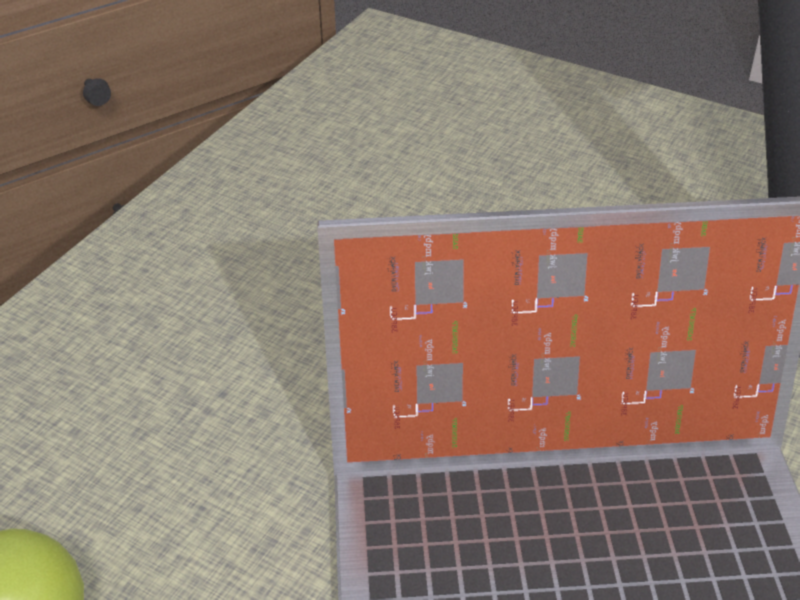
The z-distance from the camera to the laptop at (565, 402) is seven hundred nineteen millimetres.
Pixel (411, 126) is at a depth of one thousand sixty millimetres.
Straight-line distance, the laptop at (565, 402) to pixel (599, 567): one hundred five millimetres.
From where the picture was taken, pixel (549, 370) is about seven hundred five millimetres away.
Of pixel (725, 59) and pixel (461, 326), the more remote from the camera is pixel (725, 59).
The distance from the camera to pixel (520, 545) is six hundred ninety-two millimetres.
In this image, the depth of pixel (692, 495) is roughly seven hundred nineteen millimetres.
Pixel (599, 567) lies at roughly six hundred eighty millimetres from the camera.
